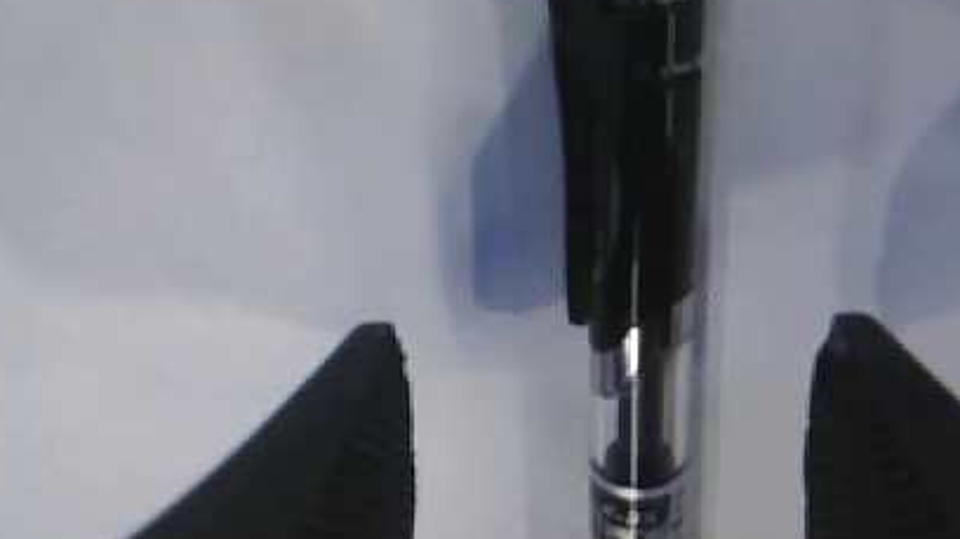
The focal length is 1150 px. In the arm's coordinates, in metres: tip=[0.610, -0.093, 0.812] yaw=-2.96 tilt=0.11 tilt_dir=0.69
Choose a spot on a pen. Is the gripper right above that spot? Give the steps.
Pen: at (638, 297)
Spot straight below the gripper: (601, 328)
Error right in the picture ≈ 0.004 m
Error up in the picture ≈ 0.004 m
Picture right, in the arm's axes = (cos(yaw), sin(yaw)) = (cos(-2.96), sin(-2.96)) = (-0.984, -0.181)
Picture up, in the arm's axes = (-sin(yaw), cos(yaw)) = (0.181, -0.984)
Move = error right · picture right + error up · picture up = 0.004 · (-0.984, -0.181) + 0.004 · (0.181, -0.984) = (-0.003, -0.005) m
New position = tip + move = (0.610, -0.093) + (-0.003, -0.005) = (0.607, -0.098) m
Length of the move = √((-0.003)² + (-0.005)²) = 0.006 m
Lined up (within 0.02 m)? 0.006 < 0.02, so yes
